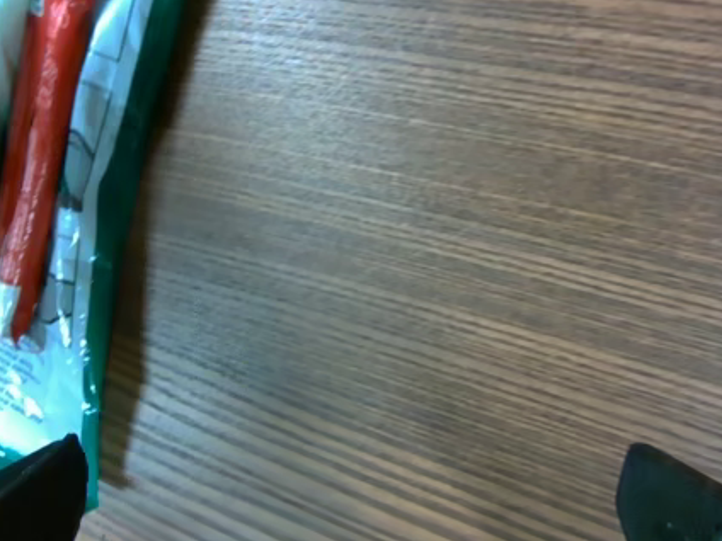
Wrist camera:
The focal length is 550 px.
Q1. Check: point (33,300) nearer than 10 centimetres to camera?
A1. no

Q2. Check: point (559,228) nearer than 33 centimetres to camera?
A2. yes

Q3. Check: point (567,60) nearer than 6 centimetres to camera?
A3. no

Q4. Check: point (68,235) nearer than 10 centimetres to camera?
A4. no

Q5. Check: point (482,478) nearer than 9 centimetres to camera?
A5. no

Q6. Check: point (630,72) nearer than 20 centimetres to camera?
A6. yes

Q7. Estimate the real-world distance between point (254,426) and point (68,235).
A7. 9 centimetres

Q8. Distance between point (33,300) and point (567,60) please
A8. 18 centimetres

